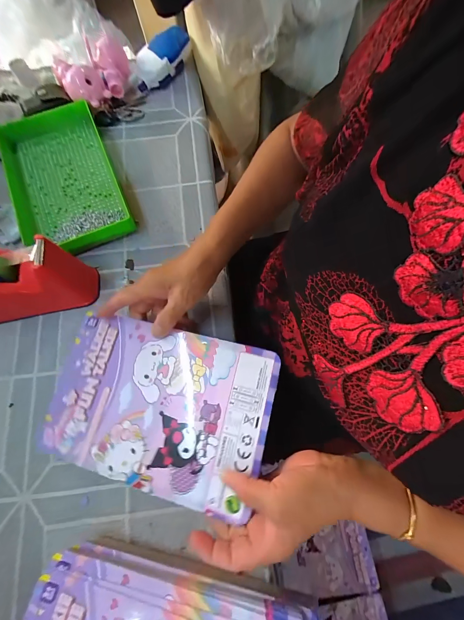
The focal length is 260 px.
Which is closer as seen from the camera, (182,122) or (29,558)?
(29,558)

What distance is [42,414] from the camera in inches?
12.82

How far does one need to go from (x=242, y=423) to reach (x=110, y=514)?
0.187m

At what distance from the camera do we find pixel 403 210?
0.166 metres

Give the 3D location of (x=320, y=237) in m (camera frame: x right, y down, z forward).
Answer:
(0.076, -0.062, 0.223)

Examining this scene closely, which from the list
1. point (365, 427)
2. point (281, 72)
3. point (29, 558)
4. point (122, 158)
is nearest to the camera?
point (365, 427)

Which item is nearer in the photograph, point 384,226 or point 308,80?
point 384,226

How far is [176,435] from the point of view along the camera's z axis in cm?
28.0

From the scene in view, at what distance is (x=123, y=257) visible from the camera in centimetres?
39.1

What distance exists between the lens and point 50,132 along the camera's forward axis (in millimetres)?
442

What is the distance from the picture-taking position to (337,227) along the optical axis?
212 mm

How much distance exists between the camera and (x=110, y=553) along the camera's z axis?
0.261 metres

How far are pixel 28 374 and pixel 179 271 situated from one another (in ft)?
0.823

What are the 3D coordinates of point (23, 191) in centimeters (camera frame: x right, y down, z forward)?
(-32.3, -18.4, 40.5)

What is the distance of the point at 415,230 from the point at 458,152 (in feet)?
0.136

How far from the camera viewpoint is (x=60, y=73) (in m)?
0.448

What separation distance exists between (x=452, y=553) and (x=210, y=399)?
0.254 metres

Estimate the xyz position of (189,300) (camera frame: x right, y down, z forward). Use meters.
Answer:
(-0.047, -0.010, 0.286)

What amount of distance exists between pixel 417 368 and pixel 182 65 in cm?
62.9

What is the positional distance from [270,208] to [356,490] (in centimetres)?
32.9

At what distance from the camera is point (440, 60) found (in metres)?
0.141

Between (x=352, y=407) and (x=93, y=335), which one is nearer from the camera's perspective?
(x=352, y=407)

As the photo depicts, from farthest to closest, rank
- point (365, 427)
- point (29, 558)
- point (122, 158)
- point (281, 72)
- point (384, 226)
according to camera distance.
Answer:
point (281, 72), point (122, 158), point (29, 558), point (365, 427), point (384, 226)
